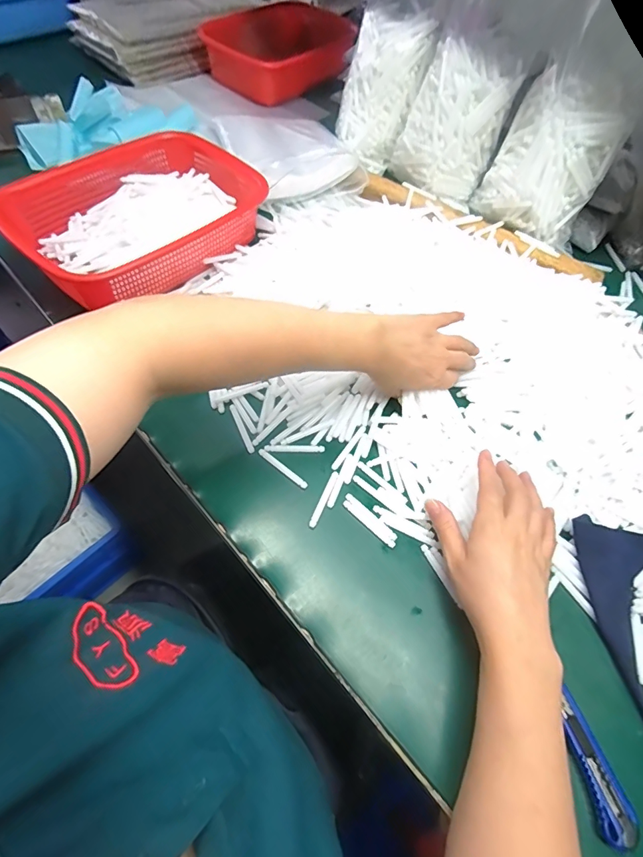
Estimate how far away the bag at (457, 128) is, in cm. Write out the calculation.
Edge pixels: (493, 30), (425, 190)
True size ≈ 24.1 cm
Apparent size = sqrt((493 - 425)^2 + (190 - 30)^2) = 174 px
Focal length ≈ 430 px
Distance from the camera = focal length * true size / apparent size = 430 * 24.1 / 174 = 59.6 cm
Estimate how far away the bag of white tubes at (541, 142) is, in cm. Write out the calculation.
Edge pixels: (600, 71), (517, 230)
True size ≈ 22.9 cm
Apparent size = sqrt((600 - 517)^2 + (230 - 71)^2) = 179 px
Distance from the camera = focal length * true size / apparent size = 430 * 22.9 / 179 = 55.0 cm
